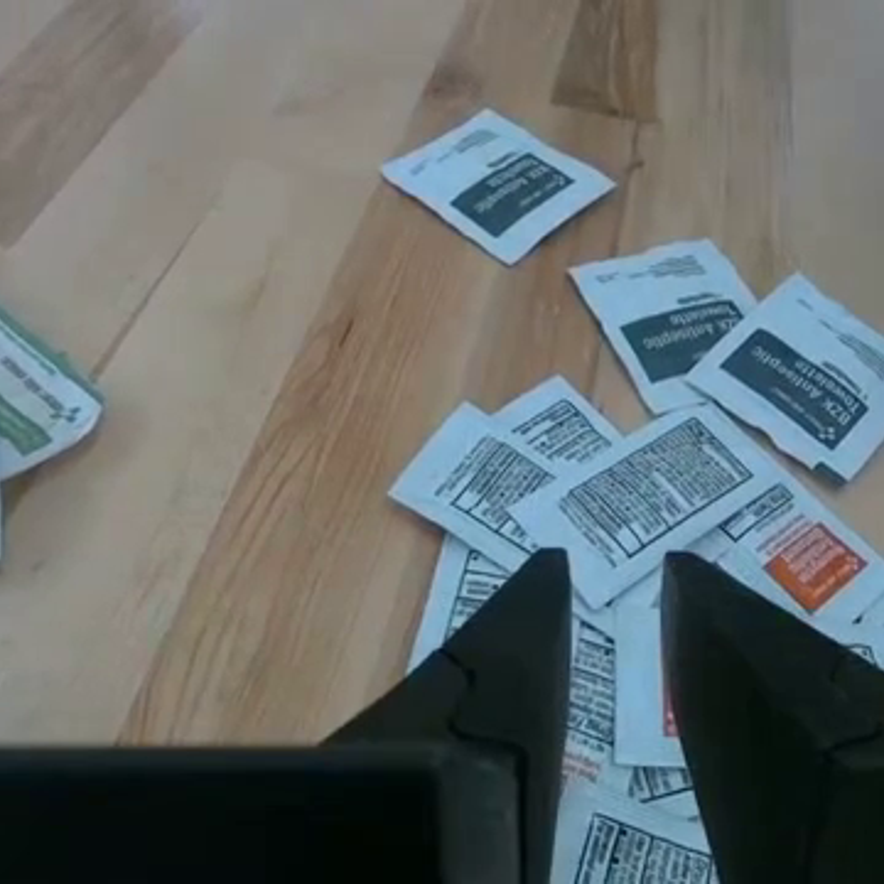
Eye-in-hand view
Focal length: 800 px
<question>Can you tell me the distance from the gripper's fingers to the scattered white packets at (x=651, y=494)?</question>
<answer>81 mm</answer>
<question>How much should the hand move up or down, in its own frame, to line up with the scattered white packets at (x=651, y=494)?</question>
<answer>down by 22 mm</answer>
